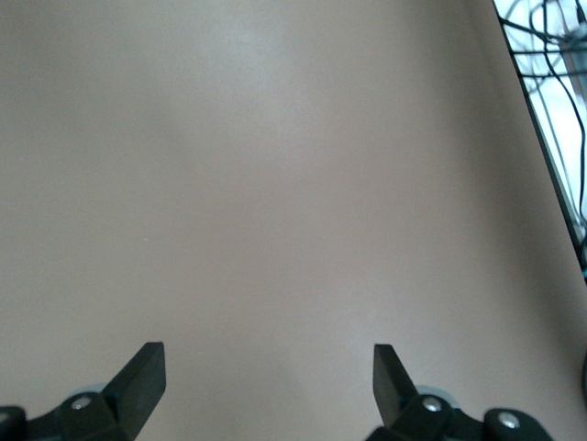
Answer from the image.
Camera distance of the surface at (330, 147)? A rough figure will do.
About 462 mm from the camera.
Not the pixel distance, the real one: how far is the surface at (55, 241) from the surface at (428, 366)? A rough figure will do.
I'd say 512 mm.
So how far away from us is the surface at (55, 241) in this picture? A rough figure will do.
424 mm.
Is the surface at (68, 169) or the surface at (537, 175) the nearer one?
the surface at (68, 169)
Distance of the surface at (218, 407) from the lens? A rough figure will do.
Approximately 457 mm.
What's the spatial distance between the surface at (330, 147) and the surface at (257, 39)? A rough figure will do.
About 163 mm.
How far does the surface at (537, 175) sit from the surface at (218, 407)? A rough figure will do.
The distance is about 542 mm.
